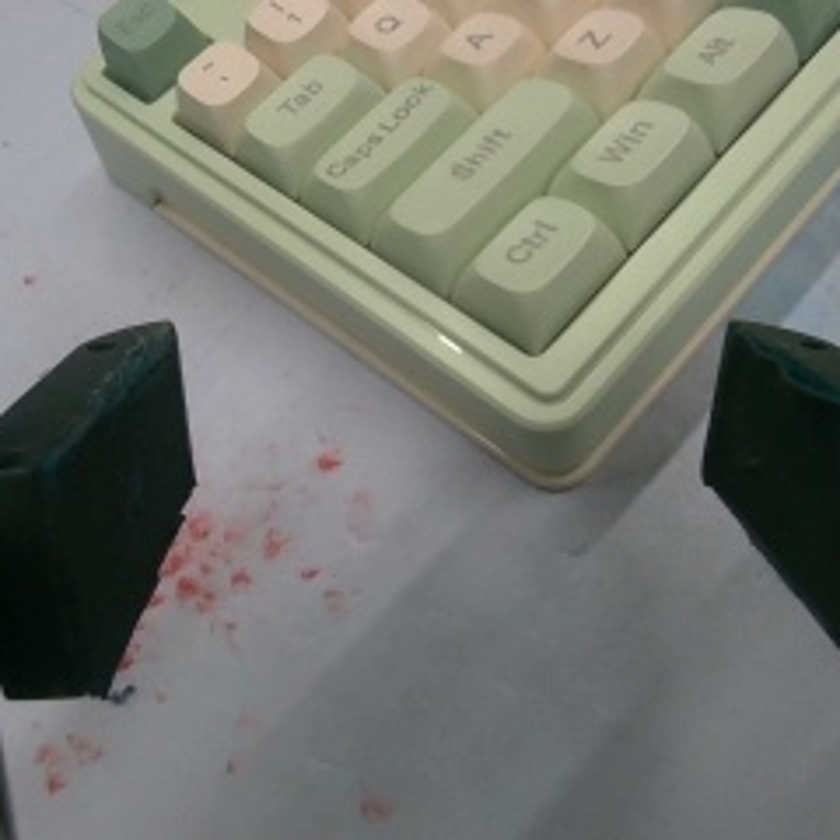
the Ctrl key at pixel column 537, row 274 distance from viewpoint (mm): 112
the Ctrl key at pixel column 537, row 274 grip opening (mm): 23
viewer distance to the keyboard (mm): 122
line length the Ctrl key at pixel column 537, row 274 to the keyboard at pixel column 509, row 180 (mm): 20
